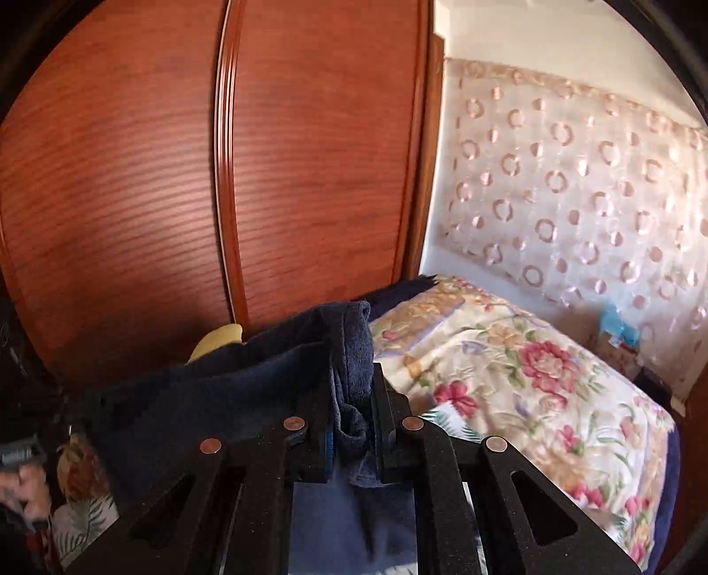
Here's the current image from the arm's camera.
the spot at (367, 240) depth (from camera)	1043 mm
distance camera to the spot at (325, 254)	931 mm
the spot at (468, 201) depth (from camera)	1727 mm
the spot at (592, 311) compared to the spot at (313, 253), nearer	the spot at (313, 253)
range the spot at (325, 254) to the spot at (521, 376)	805 mm
